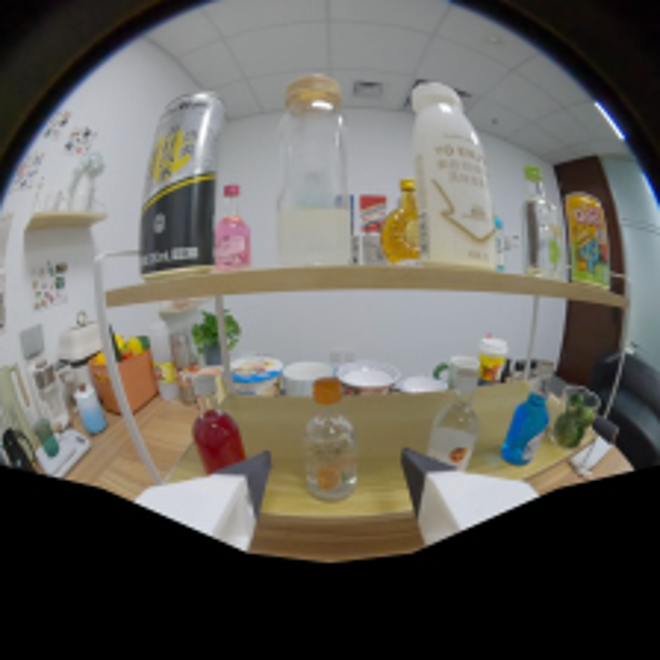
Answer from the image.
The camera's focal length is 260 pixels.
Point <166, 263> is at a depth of 12.4 centimeters.
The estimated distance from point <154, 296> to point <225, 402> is 24.4 centimeters.
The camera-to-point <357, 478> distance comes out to 19.3 centimeters.
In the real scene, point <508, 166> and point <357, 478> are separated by 285.8 centimeters, point to point.
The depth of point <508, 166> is 163.1 centimeters.
